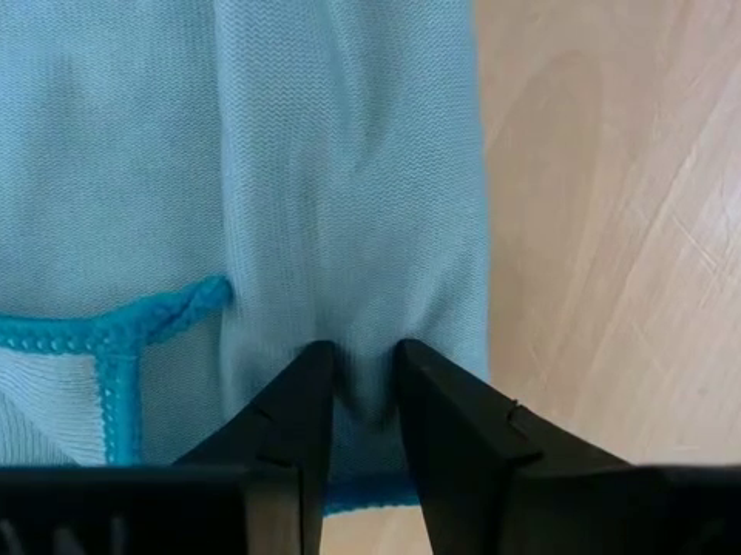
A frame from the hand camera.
<question>From fingertips to the pale blue towel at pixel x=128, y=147, what's the distance in mm?</question>
<answer>Around 67 mm, I'd say.</answer>
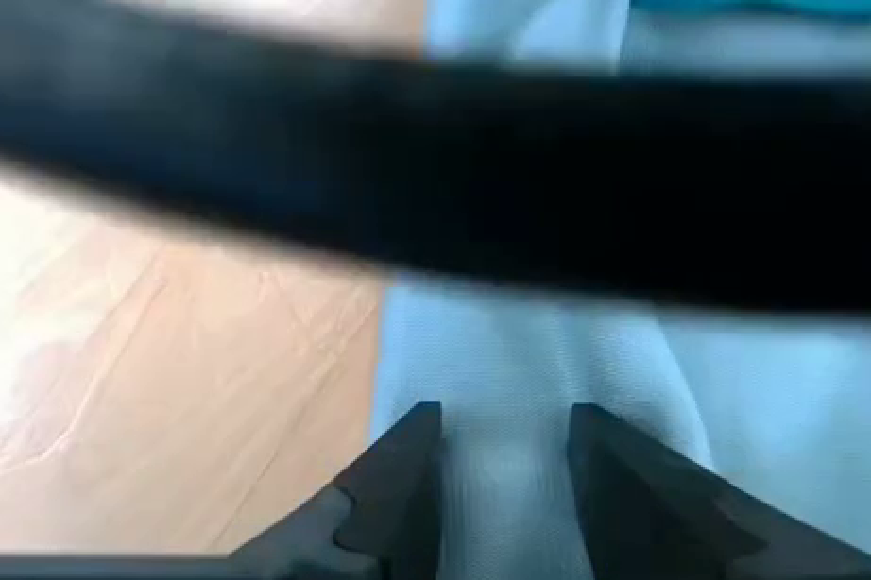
<question>From fingertips to the pale blue microfiber towel at pixel x=856, y=416, what's the distance in mm?</question>
<answer>Around 71 mm, I'd say.</answer>
